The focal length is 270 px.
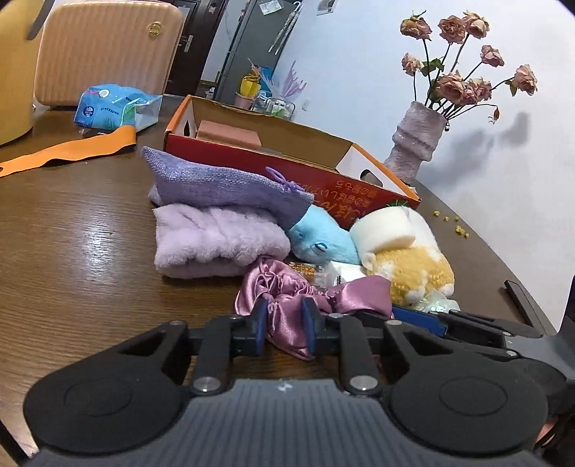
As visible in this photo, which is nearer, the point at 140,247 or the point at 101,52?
the point at 140,247

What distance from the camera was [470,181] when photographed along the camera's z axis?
710mm

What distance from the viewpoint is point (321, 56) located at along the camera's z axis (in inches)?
66.89

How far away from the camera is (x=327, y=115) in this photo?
61.48 inches

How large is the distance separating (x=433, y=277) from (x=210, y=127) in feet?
1.200

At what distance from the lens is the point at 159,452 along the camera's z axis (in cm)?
3.4

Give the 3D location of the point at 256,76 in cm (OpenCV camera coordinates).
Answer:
(-32.0, -171.0, 243.6)

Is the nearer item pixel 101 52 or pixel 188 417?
pixel 188 417

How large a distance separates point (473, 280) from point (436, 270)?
9.82 inches

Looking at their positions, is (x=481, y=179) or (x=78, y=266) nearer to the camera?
(x=78, y=266)

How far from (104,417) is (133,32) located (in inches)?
21.94

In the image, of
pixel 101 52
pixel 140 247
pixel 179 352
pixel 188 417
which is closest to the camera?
pixel 188 417

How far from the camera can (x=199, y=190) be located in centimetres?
18.6

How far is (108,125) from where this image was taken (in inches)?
12.78

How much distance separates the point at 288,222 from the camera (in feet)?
0.735

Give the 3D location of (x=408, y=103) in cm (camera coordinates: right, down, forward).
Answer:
(53.3, -59.6, 98.0)

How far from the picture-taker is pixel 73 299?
0.131 m

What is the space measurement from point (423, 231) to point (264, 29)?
305.2 centimetres

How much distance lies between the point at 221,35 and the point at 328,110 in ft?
11.031

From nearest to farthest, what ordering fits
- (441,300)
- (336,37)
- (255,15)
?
(441,300) < (336,37) < (255,15)

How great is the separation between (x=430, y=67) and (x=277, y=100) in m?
1.659

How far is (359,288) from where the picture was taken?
173mm

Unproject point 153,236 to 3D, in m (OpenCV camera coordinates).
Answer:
(-0.111, -0.003, 0.207)
